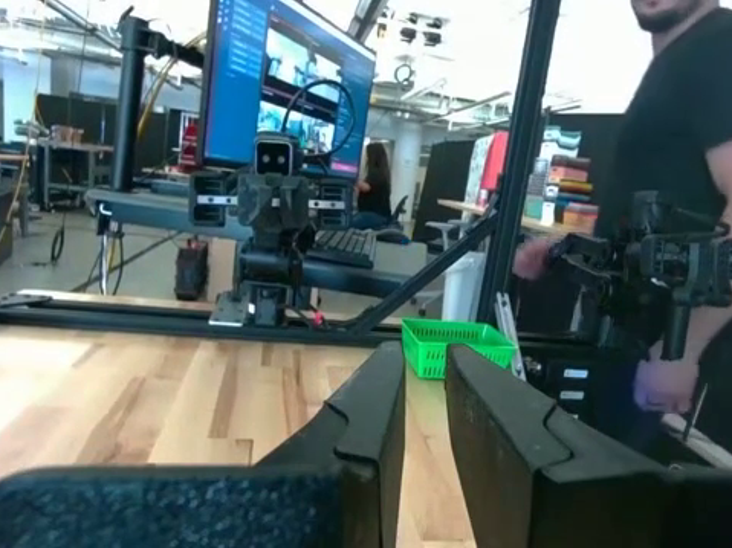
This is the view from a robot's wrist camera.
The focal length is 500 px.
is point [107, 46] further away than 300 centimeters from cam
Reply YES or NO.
YES
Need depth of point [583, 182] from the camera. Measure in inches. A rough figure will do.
114 inches
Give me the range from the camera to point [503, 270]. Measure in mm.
803 millimeters
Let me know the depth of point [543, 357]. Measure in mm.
842 millimeters
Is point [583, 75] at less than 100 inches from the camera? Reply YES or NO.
NO
